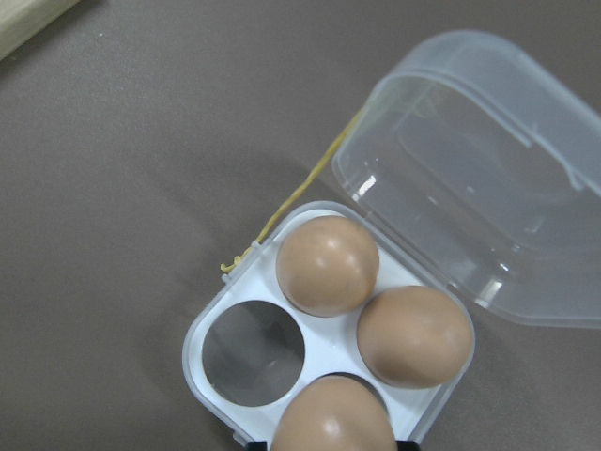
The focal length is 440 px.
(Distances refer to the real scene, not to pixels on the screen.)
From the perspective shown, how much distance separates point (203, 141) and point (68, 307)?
10.4 cm

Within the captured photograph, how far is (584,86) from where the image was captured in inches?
11.38

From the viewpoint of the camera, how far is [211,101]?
0.238m

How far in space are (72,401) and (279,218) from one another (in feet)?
0.414

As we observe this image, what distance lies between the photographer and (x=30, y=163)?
21.3cm

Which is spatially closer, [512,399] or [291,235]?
[291,235]

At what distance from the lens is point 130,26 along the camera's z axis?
9.45 inches

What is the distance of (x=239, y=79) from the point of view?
0.802 feet

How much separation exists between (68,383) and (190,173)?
0.369 feet

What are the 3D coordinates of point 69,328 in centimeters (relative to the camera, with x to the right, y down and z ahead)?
(-10.6, 4.6, 19.9)

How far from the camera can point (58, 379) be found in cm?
19.3

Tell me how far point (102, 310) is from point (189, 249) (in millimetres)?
48

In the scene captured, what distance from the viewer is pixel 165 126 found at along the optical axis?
23.0 centimetres

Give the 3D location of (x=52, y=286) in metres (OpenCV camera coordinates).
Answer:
(-0.115, 0.027, 0.202)

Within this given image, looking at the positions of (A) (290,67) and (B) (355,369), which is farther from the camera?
(A) (290,67)

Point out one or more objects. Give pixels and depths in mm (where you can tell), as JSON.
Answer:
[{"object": "yellow string", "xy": [291, 202]}, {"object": "clear lid", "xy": [487, 179]}, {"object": "box", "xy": [320, 343], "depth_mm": 187}]

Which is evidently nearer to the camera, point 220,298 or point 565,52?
point 220,298

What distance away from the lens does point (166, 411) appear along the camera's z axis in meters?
0.197
